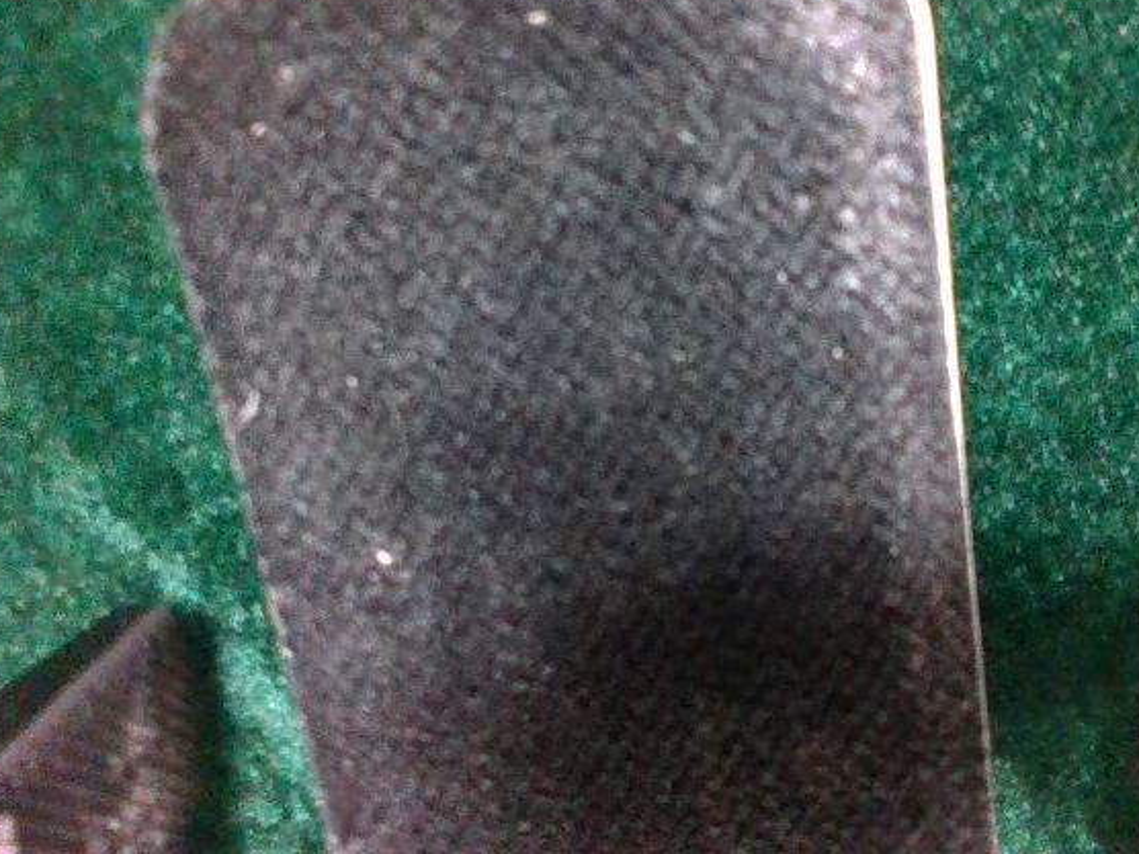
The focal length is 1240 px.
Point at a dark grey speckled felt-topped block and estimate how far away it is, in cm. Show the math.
Position in the image: (586, 386)
Endpoints: (218, 409), (958, 352)
Size in the image = sqrt((958 - 218)^2 + (409 - 352)^2) = 742 px
Real size: about 5.3 cm
Depth = focal length * real size / size in the image = 1240 * 5.3 / 742 = 8.9 cm
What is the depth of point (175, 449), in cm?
12.3
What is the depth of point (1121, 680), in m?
0.131
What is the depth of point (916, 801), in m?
0.098
